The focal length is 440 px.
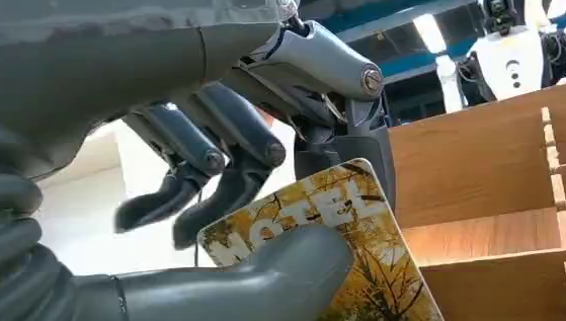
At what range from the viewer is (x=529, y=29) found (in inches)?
67.24

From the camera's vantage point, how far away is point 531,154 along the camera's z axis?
209mm

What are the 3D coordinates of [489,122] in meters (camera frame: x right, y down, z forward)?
(0.106, -0.020, 0.216)

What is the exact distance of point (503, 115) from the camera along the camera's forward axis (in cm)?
21.3

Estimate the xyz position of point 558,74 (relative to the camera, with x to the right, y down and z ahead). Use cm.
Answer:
(114.1, -36.0, 171.1)

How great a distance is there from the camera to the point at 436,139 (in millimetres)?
229

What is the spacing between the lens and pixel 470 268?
0.11m

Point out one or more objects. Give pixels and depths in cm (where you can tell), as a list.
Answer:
- card (378,270)
- wooden box (536,195): 21.1 cm

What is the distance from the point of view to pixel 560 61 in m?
1.69

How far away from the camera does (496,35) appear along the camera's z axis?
179.6 cm

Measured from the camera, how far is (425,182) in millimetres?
236
